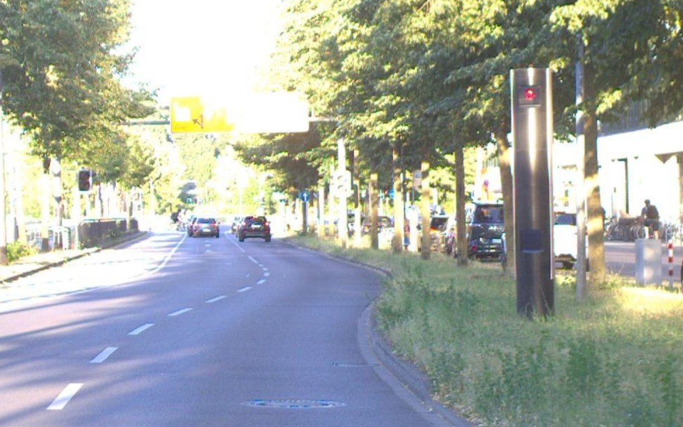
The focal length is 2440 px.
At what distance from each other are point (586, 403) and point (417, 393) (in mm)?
5464

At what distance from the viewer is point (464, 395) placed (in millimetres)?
19637

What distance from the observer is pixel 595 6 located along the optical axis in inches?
1255

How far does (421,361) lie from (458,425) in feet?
19.2

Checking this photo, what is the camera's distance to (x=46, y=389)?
73.3 feet

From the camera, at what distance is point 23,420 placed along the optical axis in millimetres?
18865

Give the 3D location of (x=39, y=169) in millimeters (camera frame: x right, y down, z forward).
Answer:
(-9760, -1425, 78442)

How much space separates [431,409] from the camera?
20265 millimetres

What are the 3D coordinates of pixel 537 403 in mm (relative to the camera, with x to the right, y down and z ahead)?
(1361, 1308, 16960)

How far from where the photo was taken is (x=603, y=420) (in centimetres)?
1687

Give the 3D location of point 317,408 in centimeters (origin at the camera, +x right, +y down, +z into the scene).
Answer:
(-20, 163, 2046)

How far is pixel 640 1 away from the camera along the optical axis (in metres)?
26.6

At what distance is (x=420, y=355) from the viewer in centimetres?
2509

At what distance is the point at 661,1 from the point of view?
26202 millimetres
